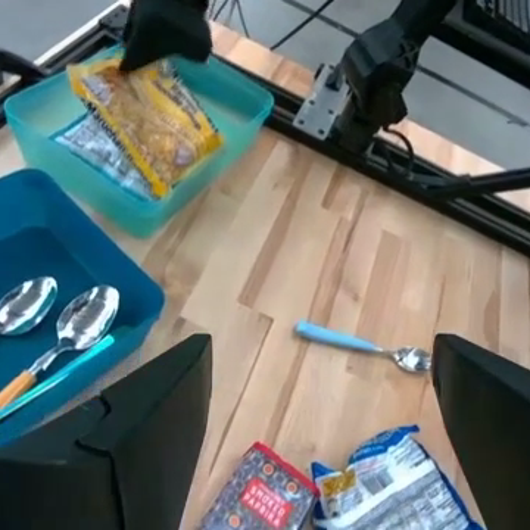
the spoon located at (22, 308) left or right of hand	Left.
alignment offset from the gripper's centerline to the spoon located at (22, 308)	Left 23.1 cm, down 11.2 cm.
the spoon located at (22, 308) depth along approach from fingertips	26.8 cm.
